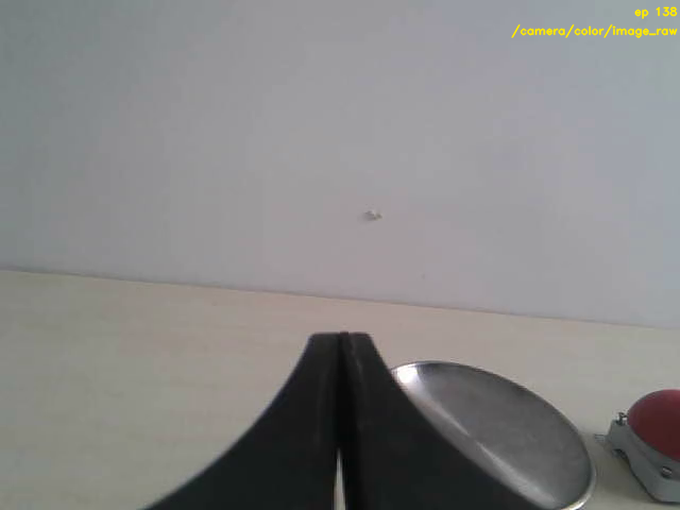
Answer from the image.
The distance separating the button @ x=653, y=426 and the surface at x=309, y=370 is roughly 48.1 cm.
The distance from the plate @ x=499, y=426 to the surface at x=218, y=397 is 26.8 cm.
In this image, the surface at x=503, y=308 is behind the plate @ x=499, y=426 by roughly 25.3 cm.
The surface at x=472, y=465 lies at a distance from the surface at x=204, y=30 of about 59.7 cm.
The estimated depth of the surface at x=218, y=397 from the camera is 48.4 cm.
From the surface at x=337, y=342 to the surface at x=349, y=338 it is 0.5 cm.
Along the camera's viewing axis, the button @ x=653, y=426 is 45.9 cm out.
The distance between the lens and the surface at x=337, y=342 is 11.0 cm.
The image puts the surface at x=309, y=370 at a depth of 9.6 cm.
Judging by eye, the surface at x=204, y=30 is 58.4 cm from the camera.
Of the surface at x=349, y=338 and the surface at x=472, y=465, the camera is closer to the surface at x=472, y=465.
